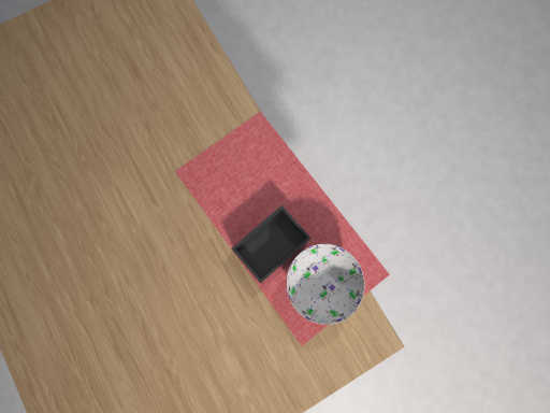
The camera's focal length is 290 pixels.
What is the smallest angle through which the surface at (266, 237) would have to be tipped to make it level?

About 0°

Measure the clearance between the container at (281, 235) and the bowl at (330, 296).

About 1.8 cm

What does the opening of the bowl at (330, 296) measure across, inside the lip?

About 20.7 cm

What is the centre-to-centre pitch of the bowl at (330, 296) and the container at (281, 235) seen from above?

About 18.0 cm

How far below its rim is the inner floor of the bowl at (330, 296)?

About 8.1 cm

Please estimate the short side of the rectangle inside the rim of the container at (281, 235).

About 11.1 cm

